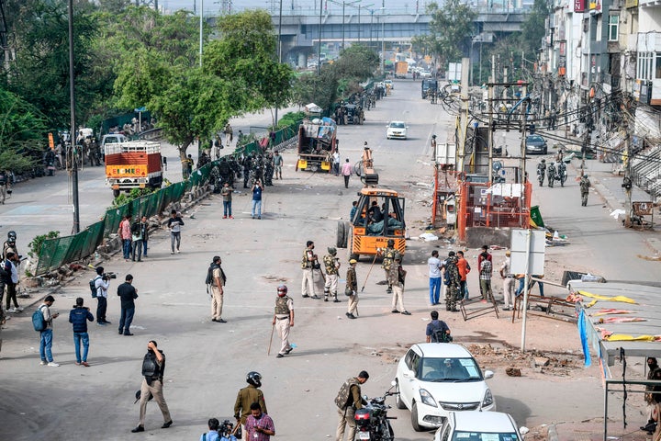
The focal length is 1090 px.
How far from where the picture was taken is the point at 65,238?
28.5 m

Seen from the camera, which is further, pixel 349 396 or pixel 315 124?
pixel 315 124

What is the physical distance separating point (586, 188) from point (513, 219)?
1135 cm

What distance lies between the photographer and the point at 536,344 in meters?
22.6

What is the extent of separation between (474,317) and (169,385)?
871 centimetres

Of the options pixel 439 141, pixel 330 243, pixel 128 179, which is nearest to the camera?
pixel 330 243

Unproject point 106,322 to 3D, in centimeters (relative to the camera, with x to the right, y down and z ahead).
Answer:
(-480, 220, 2338)

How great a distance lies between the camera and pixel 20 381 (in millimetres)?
18812

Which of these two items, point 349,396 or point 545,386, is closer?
point 349,396

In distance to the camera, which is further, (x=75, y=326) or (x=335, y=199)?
(x=335, y=199)

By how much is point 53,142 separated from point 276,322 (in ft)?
114

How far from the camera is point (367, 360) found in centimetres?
2098

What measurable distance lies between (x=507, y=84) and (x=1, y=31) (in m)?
27.2

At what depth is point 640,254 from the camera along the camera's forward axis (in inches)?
1382

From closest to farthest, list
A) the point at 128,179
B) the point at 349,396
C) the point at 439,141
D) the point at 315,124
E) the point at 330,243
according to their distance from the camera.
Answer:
the point at 349,396
the point at 330,243
the point at 128,179
the point at 315,124
the point at 439,141

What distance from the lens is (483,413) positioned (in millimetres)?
13953

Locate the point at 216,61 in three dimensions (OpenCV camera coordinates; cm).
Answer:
(-608, -847, 5794)

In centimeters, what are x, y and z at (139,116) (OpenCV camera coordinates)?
(-1305, -710, 7425)

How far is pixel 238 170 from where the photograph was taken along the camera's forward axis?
51188 millimetres

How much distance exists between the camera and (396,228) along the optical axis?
31.3m

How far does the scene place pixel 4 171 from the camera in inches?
1831

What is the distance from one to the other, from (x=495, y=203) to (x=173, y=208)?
39.6 ft

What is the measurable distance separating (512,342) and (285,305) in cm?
523
